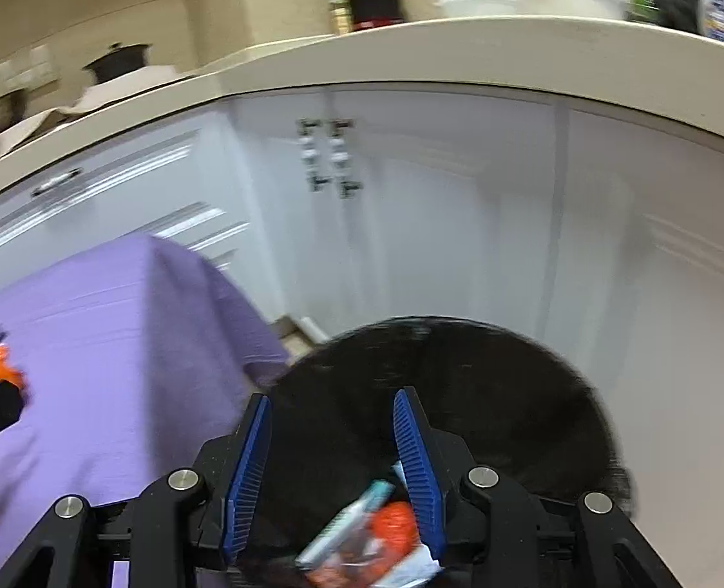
Depth reading at the black bin located at <487, 363>? Roughly is fine. Spell it out.
Thirteen inches
I'm trying to figure out if the surface at <301, 523> or the surface at <247, 96> is closer to the camera. Which?
The surface at <301, 523>
Who's farther from the camera here, the surface at <73, 399> or the surface at <251, 403>?
The surface at <73, 399>
distance from camera to the surface at <109, 223>? Roughly is fine. Spell it out.
Twenty-eight inches
